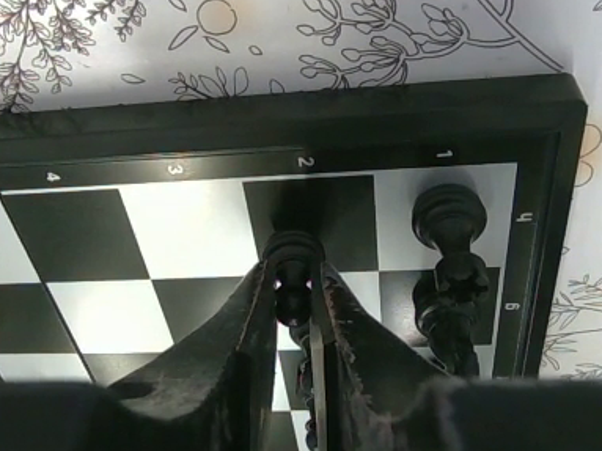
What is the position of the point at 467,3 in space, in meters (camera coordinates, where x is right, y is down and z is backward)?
(0.037, -0.049, -0.134)

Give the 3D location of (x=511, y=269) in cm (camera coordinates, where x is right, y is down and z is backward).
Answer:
(5.5, 1.1, -16.2)

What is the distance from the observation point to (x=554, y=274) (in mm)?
163

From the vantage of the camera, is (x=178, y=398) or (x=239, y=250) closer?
(x=178, y=398)

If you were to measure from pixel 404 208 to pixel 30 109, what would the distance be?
0.328ft

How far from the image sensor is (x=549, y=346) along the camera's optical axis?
8.11 inches

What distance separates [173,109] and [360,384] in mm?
94

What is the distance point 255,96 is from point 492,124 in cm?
5.6

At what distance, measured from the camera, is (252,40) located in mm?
143

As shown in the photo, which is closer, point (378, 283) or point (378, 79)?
point (378, 79)

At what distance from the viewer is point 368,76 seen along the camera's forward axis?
0.147 meters

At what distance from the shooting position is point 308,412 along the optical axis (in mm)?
209

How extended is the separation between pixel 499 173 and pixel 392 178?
0.081 ft

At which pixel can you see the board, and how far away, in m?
(260, 118), 0.142 m

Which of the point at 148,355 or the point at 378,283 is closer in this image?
the point at 378,283

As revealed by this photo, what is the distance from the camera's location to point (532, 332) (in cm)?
17.7

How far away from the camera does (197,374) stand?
82 mm

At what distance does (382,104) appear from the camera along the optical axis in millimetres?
141
